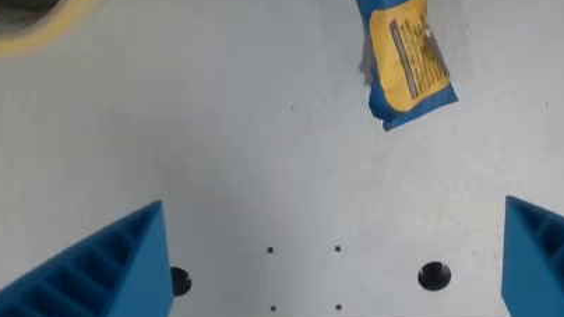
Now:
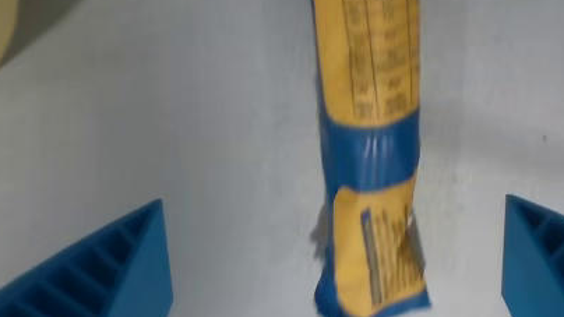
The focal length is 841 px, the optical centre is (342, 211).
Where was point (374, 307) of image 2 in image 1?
[414, 100]
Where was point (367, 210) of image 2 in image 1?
[394, 21]
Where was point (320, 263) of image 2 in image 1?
[369, 85]
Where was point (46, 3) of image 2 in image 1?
out of view
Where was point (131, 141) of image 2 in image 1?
[218, 17]
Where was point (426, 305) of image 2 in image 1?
[454, 100]
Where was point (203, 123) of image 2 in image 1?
out of view
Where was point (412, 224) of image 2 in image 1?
[430, 36]
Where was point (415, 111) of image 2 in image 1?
out of view
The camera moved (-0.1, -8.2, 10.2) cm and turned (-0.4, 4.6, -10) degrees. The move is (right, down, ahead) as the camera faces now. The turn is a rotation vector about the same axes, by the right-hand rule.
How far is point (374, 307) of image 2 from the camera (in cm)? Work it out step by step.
Same point in image 1: (414, 100)
Lens distortion: small
Without the rotation = (414, 100) rotated by (0.4, -4.6, 10) degrees = (365, 103)
Parallax in y = 103 - 307 = -204 px
Pixels from centre = 103 - 211 = -108 px
Depth = (focal length * move down - pixels from centre * move ahead) / parallax = (841 * (-8.2) - (-108) * 10.2) / (-204) = (-6896.2 - (-1101.6)) / (-204) = -5794.6 / (-204) = 28.4 cm
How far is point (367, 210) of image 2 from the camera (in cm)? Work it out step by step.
Same point in image 1: (394, 21)
Lens distortion: small
Without the rotation = (394, 21) rotated by (0.4, -4.6, 10) degrees = (359, 22)
Parallax in y = 22 - 210 = -188 px
Pixels from centre = 22 - 211 = -189 px
Depth = (focal length * move down - pixels from centre * move ahead) / parallax = (841 * (-8.2) - (-189) * 10.2) / (-188) = (-6896.2 - (-1927.8)) / (-188) = -4968.4 / (-188) = 26.4 cm
